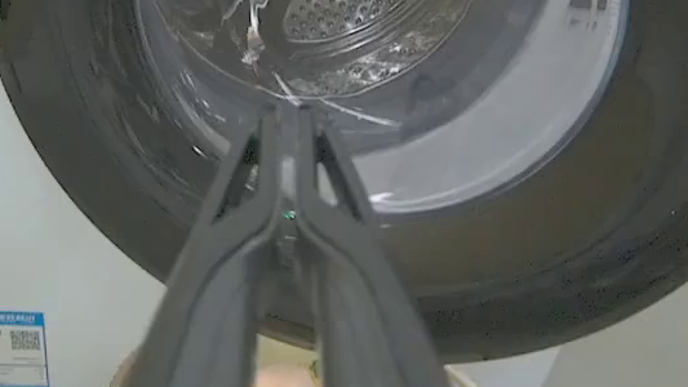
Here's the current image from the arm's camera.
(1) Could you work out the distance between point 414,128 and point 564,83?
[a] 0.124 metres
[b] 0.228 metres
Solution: [a]
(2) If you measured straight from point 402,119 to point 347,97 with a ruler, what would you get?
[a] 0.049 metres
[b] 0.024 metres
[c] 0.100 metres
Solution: [a]
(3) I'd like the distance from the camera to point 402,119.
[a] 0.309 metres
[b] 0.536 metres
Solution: [b]
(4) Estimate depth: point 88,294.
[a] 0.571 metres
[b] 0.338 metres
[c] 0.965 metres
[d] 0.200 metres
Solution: [a]
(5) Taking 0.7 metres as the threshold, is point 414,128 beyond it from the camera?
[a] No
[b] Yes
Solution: [a]
